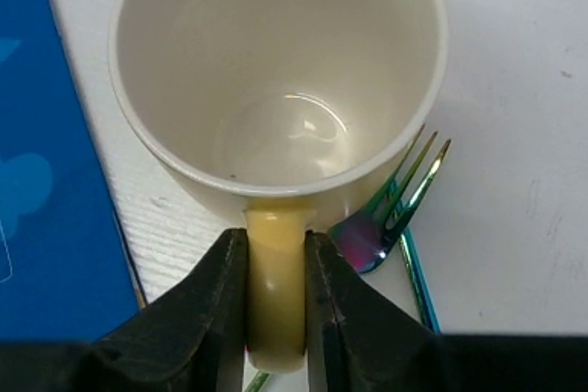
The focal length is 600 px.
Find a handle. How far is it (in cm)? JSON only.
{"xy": [274, 231], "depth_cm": 13.3}
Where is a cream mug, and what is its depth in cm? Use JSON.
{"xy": [278, 43], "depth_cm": 19.5}
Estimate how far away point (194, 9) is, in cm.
16.7
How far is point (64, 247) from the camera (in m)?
0.23
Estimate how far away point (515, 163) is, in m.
0.23
